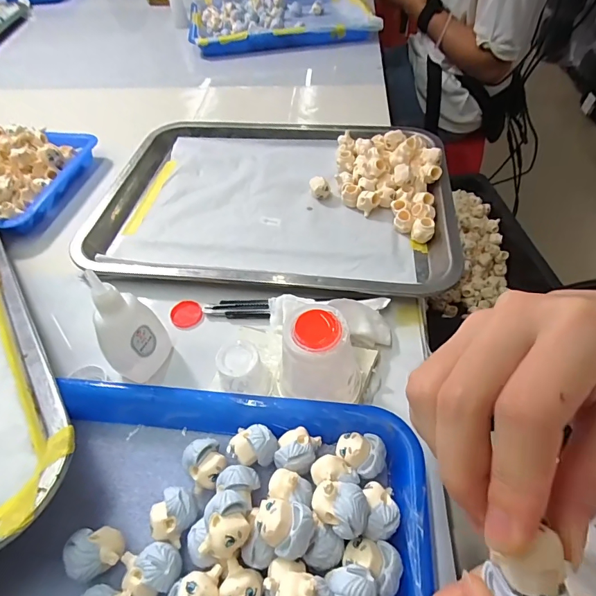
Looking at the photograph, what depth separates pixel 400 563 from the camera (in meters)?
0.194

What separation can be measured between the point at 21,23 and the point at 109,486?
107.2cm

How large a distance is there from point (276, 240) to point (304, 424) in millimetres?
192

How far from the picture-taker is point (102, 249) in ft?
1.247

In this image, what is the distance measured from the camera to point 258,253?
0.374 metres

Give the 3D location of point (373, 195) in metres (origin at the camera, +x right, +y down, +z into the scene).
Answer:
(0.074, -0.100, 0.388)

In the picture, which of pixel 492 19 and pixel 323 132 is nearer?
pixel 323 132

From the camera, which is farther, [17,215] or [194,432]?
[17,215]

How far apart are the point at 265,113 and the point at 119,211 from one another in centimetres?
32.8

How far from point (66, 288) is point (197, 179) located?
182 millimetres

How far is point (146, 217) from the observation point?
418 millimetres

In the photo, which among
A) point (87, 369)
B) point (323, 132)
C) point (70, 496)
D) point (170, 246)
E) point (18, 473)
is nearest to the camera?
point (18, 473)

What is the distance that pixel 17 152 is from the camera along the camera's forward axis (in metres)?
0.430

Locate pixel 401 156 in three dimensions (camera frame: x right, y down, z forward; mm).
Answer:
(107, -146, 410)

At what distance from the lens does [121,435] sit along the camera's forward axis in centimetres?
26.0

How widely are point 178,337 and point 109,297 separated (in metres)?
0.082

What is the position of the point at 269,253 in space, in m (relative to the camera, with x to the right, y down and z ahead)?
(-0.027, -0.042, 0.374)

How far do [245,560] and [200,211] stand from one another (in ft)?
1.046

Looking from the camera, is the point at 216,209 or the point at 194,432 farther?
the point at 216,209

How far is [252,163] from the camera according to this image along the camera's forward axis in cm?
46.6

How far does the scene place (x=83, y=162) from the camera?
0.473m

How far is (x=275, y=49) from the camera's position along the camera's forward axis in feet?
2.203

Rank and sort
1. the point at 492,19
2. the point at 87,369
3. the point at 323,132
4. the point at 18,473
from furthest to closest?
the point at 492,19, the point at 323,132, the point at 87,369, the point at 18,473
